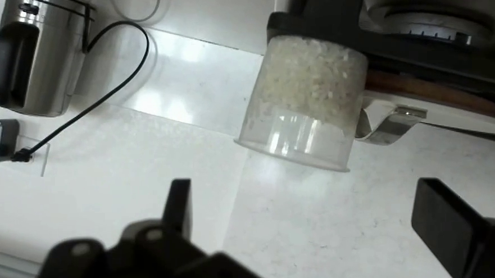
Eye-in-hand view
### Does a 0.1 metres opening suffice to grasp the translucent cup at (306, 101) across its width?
Yes

